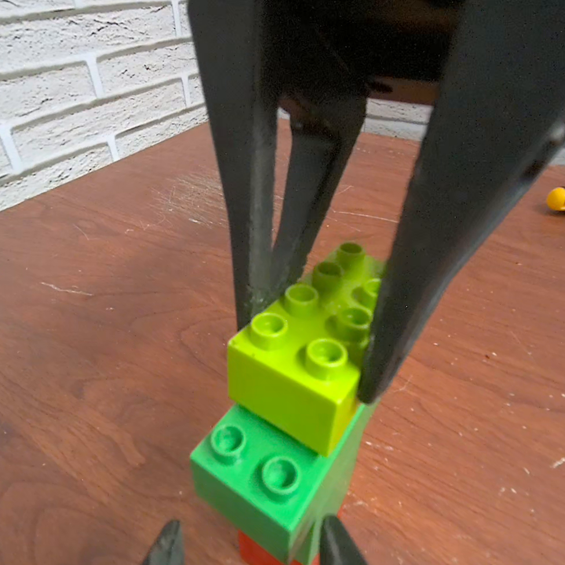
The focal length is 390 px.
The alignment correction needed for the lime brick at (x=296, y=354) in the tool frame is 0.9 centimetres to the right and 3.7 centimetres up.
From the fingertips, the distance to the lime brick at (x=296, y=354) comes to 4.1 centimetres.
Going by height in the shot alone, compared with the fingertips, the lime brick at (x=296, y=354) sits higher.
